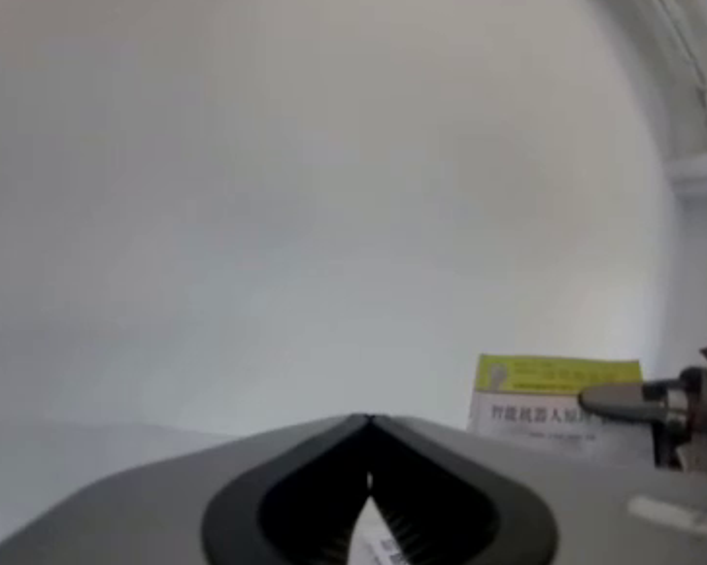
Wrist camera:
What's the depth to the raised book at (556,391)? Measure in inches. 9.9
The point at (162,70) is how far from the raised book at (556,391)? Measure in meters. 0.713
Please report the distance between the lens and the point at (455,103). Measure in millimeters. 574
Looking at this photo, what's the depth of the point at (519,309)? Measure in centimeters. 69.6
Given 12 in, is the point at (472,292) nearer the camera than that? no
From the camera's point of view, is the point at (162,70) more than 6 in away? yes
